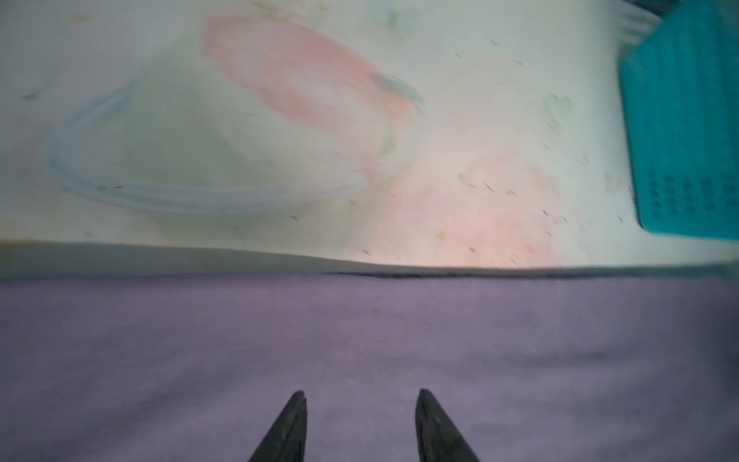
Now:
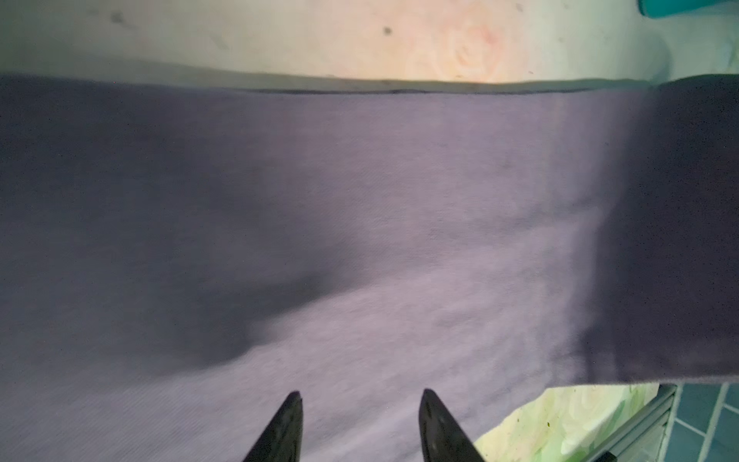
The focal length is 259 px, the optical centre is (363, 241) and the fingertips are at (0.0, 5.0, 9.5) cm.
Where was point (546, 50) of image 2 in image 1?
[571, 253]
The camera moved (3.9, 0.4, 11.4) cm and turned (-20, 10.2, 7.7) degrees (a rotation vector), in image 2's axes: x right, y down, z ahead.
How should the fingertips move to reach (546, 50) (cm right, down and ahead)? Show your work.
In image 1: (571, 253)
Lens distortion: small, but non-square pixels can throw off triangulation
Depth ≈ 16.0 cm
Right of the camera ≈ 11.3 cm
Down from the camera ≈ -11.1 cm
From the fingertips = (right, down, depth) - fingertips = (11.3, -11.1, 16.0) - (0.0, 5.0, 9.5) = (11.3, -16.1, 6.5) cm
Is that point where the fingertips would close? no
